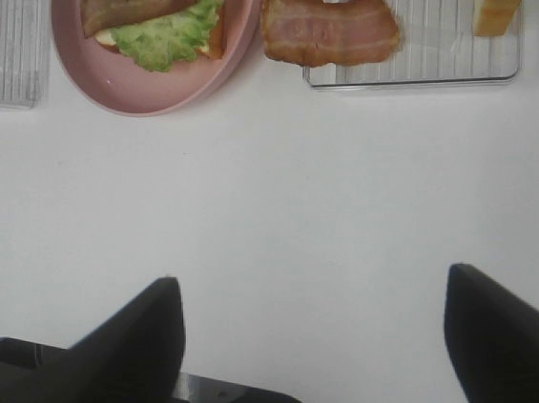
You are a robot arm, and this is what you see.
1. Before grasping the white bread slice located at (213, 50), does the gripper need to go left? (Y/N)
Y.
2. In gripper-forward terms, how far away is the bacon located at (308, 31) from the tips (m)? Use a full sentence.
The gripper's remaining advance to be level with the bacon located at (308, 31) is 0.218 metres.
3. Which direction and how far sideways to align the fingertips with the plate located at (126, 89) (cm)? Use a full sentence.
The off-center distance of the plate located at (126, 89) from the gripper centerline is 14.9 centimetres to the left.
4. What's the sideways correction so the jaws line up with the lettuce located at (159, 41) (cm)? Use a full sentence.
Compared with the fingertips, the lettuce located at (159, 41) sits off to the side by 11.1 centimetres to the left.
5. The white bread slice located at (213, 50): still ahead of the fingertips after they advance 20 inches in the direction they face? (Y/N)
N.
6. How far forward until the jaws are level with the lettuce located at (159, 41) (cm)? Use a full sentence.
Along the tool axis, the lettuce located at (159, 41) sits beyond the tool tip by 30.3 centimetres.
